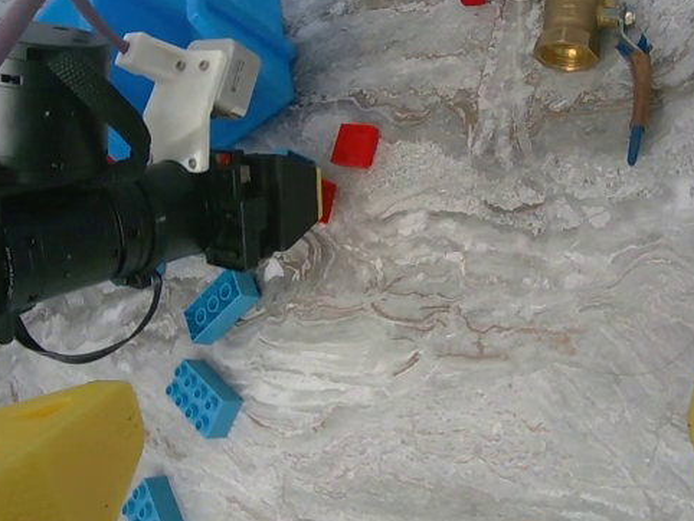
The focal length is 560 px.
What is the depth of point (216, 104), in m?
0.31
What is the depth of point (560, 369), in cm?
30.2
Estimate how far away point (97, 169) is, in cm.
25.0
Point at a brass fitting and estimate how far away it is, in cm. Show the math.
Pixel: (578, 7)
Edge pixels: (544, 10), (620, 24)
Span in pixels = sqrt((620 - 544)^2 + (24 - 10)^2) = 77 px
Physical span: about 4.5 cm
Depth = focal length * physical span / span in pixels = 560 * 4.5 / 77 = 32.7 cm
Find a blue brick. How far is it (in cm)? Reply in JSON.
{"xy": [208, 400], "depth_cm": 41.5}
